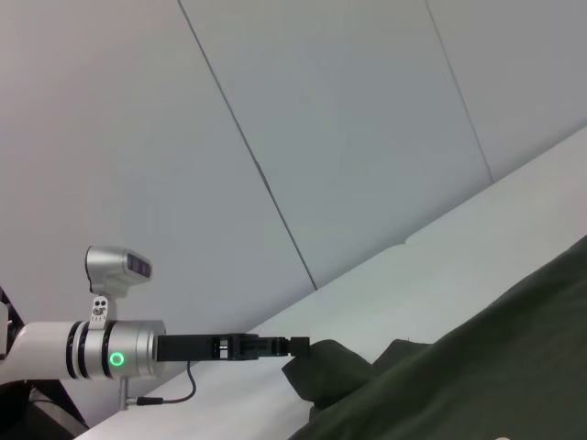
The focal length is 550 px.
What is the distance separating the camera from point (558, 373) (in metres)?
0.45

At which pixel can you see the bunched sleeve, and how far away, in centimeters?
(330, 368), 56.7 centimeters

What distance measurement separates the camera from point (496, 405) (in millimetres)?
445

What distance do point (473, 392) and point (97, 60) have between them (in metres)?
0.61

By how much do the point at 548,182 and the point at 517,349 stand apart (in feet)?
1.50

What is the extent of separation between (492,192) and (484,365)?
516 millimetres

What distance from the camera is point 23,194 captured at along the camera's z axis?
737mm

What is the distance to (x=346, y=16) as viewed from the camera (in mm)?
875

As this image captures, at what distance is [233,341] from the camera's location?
20.68 inches

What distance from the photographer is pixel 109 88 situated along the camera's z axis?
2.482 feet

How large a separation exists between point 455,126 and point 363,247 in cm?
27.2

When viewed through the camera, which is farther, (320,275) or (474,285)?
(320,275)

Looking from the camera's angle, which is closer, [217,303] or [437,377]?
[437,377]

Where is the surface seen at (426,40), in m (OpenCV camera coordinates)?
(0.215, -0.304, 0.935)

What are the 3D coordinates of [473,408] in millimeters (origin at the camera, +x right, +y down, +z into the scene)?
(142, 150, 453)

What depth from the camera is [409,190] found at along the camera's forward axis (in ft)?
3.15

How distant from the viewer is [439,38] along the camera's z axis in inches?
37.11
